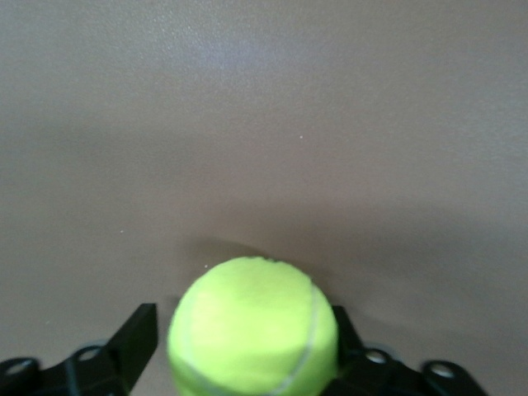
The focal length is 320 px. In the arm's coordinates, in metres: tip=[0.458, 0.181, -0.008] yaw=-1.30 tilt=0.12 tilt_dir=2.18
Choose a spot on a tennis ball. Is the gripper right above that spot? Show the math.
Tennis ball: at (254, 328)
Where the gripper would land: (245, 315)
Error right in the image ≈ 0.012 m
Error up in the image ≈ 0.020 m, ignoring height (the point only appears below the landing spot because of the viewpoint)
Image right, in the arm's axes = (cos(yaw), sin(yaw)) = (cos(-1.30), sin(-1.30)) = (0.267, -0.964)
Image up, in the arm's axes = (-sin(yaw), cos(yaw)) = (0.964, 0.267)
Move = error right × image right + error up × image up = 0.012 × (0.267, -0.964) + 0.020 × (0.964, 0.267) = (0.022, -0.006) m
Target = tip + move = (0.458, 0.181) + (0.022, -0.006) = (0.480, 0.175) m
Distance to move = √(0.022² + (-0.006)²) = 0.023 m
Lined up (within 0.02 m)? 0.023 ≥ 0.02, so no
